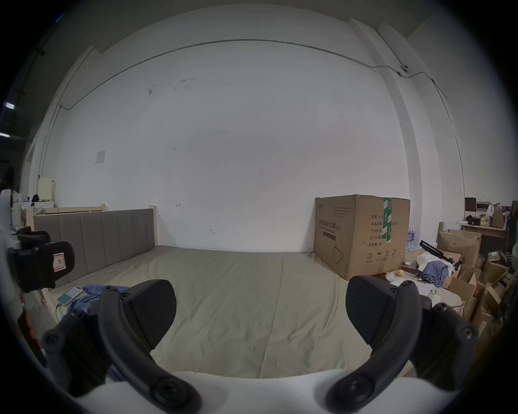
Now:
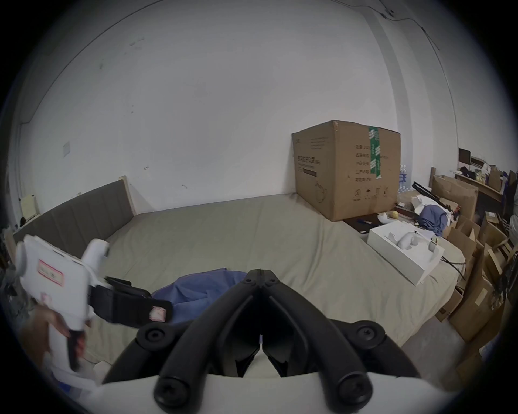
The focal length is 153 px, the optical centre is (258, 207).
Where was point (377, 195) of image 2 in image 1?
[386, 257]
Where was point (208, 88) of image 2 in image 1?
[247, 145]
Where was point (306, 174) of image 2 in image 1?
[326, 237]
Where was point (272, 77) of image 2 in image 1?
[303, 144]
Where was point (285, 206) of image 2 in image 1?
[304, 264]
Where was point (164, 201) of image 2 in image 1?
[189, 240]
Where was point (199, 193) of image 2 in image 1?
[224, 240]
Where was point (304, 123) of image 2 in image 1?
[327, 189]
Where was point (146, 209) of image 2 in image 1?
[169, 243]
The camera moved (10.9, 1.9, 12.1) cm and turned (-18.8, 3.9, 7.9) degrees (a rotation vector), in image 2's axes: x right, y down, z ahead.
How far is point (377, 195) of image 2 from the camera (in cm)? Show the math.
In image 1: (386, 257)
Lens distortion: too large to triangulate
Depth by eye ~ 69.1 cm
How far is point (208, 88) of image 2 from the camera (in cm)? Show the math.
In image 1: (247, 145)
Lens distortion: too large to triangulate
Depth by eye ~ 90.8 cm
